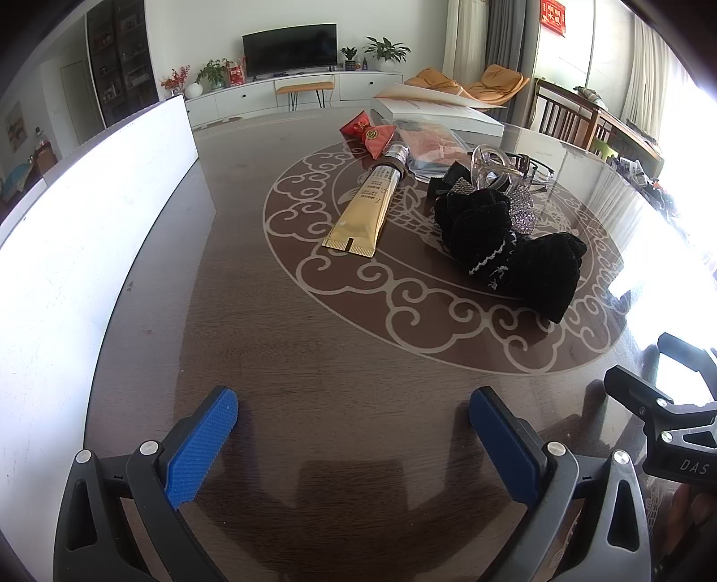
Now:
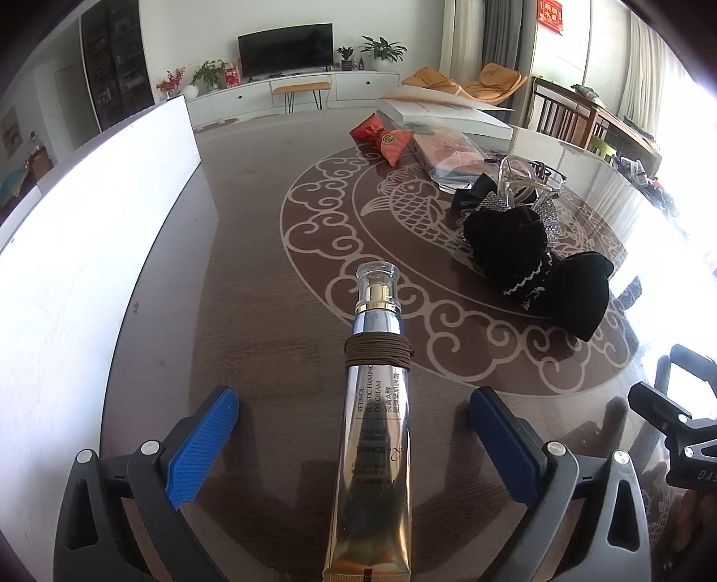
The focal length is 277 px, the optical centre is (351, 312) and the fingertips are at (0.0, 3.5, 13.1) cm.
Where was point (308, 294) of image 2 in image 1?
[280, 271]
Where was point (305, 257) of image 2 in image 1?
[282, 240]
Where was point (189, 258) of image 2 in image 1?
[181, 242]
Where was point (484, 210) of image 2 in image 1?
[452, 194]
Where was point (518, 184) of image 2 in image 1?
[489, 170]
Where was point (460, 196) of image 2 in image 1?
[435, 185]
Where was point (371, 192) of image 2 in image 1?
[351, 183]
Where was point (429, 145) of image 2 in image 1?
[413, 139]
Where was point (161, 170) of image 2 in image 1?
[159, 163]
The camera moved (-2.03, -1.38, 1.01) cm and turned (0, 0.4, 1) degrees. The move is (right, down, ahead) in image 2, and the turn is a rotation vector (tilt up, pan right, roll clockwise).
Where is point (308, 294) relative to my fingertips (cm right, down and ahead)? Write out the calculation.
In image 1: (280, 271)
Lens distortion: small
With the camera's turn undone = (280, 271) rotated by (0, -0.4, -1) degrees = (277, 272)
Shift in x = 277 - 308 = -31 px
Pixels from centre = 277 - 351 = -74 px
Depth = (focal length × move right - pixels from centre × move ahead) / shift = (277 × (-2.03) - (-74) × 1.01) / (-31) = (-562.31 - (-74.74)) / (-31) = -487.57 / (-31) = 15.7 cm
Right of the camera = (x - centre x) × depth / focal length = (308 - 351) × 15.7 / 277 = -2.4 cm
Down from the camera = (y - centre y) × depth / focal length = (294 - 312) × 15.7 / 277 = -1.0 cm
From the fingertips = (right, down, depth) - fingertips = (-2.4, -1.0, 15.7) - (0.0, 3.5, 13.1) = (-2.4, -4.5, 2.6) cm
Between the fingers? no
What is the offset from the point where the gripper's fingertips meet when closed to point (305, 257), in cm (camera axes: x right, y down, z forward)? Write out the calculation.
In image 1: (282, 240)
Lens distortion: too large to triangulate
Depth ≈ 17.0 cm
Right of the camera = (x - centre x) × depth / focal length = (305 - 351) × 17.0 / 277 = -2.8 cm
Down from the camera = (y - centre y) × depth / focal length = (257 - 312) × 17.0 / 277 = -3.4 cm
From the fingertips = (right, down, depth) - fingertips = (-2.8, -3.4, 17.0) - (0.0, 3.5, 13.1) = (-2.8, -6.9, 3.9) cm
Between the fingers? no
